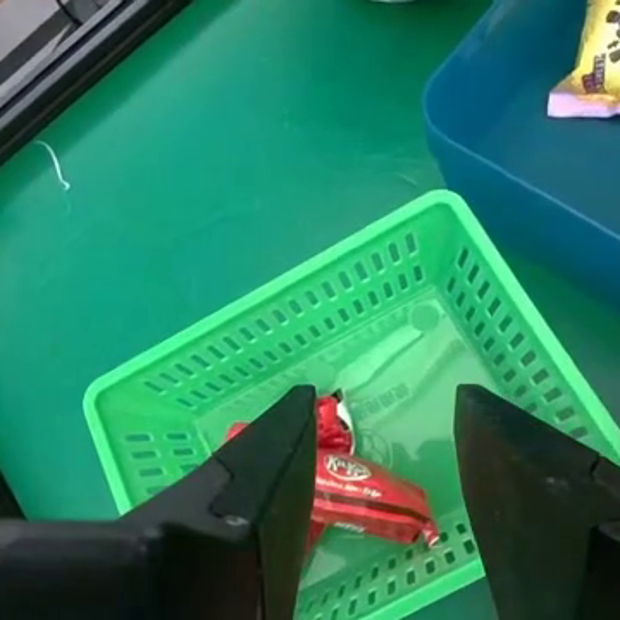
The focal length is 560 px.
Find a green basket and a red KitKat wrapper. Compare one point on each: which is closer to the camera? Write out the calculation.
Green basket: pixel (400, 319), depth ≈ 23.8 cm
Red KitKat wrapper: pixel (369, 502), depth ≈ 19.2 cm
Depths: 19.2 < 23.8
Closer to the camera: red KitKat wrapper
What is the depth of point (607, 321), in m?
0.224
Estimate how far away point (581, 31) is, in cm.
24.6
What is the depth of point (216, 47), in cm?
30.4
